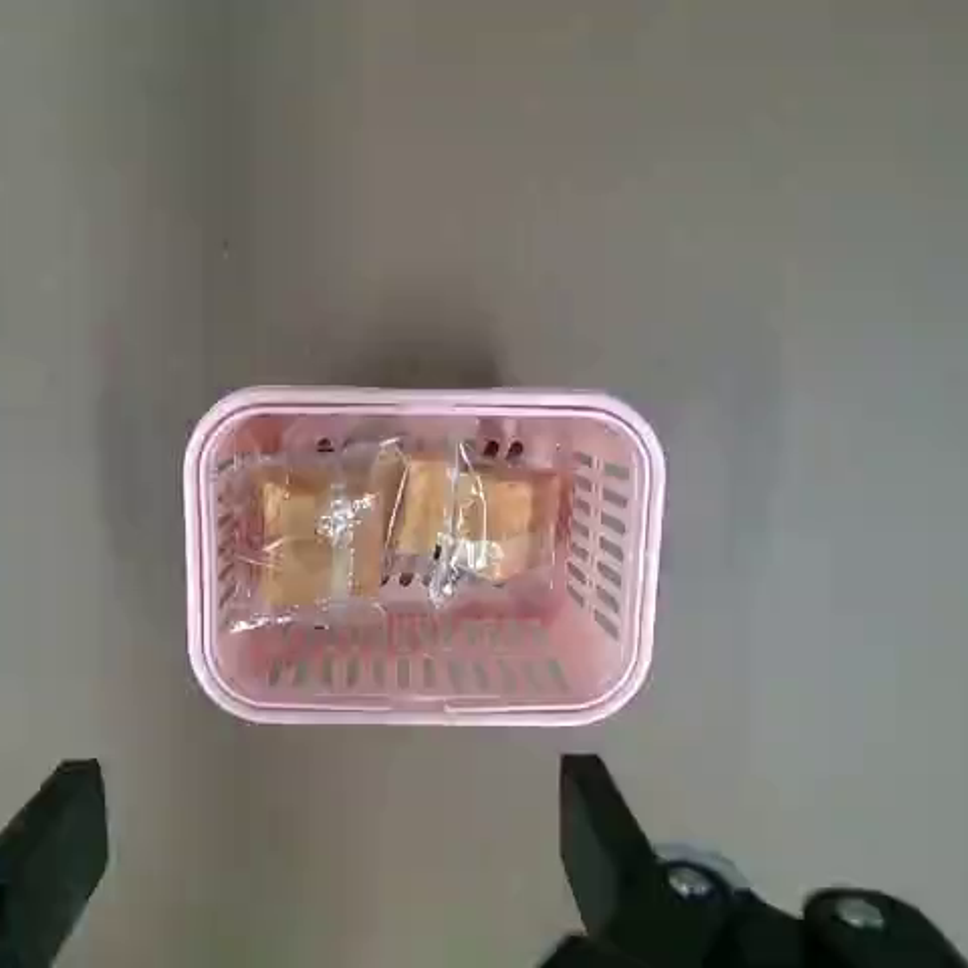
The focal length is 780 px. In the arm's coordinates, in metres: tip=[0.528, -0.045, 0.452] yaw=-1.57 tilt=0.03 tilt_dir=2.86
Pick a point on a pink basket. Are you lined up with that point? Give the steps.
Pink basket: at (424, 714)
Spot straight below the gripper: (373, 502)
Offset right in the picture ~ 0.030 m
Offset up in the picture ~ -0.120 m
Picture right, in the arm's axes = (cos(yaw), sin(yaw)) = (cos(-1.57), sin(-1.57)) = (0.001, -1.000)
Picture up, in the arm's axes = (-sin(yaw), cos(yaw)) = (1.000, 0.001)
Move = offset right * picture right + offset up * picture up = 0.030 * (0.001, -1.000) + (-0.120) * (1.000, 0.001) = (-0.120, -0.030) m
Goal = tip + move = (0.528, -0.045) + (-0.120, -0.030) = (0.408, -0.075) m
Distance to move = sqrt((-0.120)**2 + (-0.030)**2) = 0.124 m
Lined up (within 0.02 m)? 0.124 >= 0.02, so no
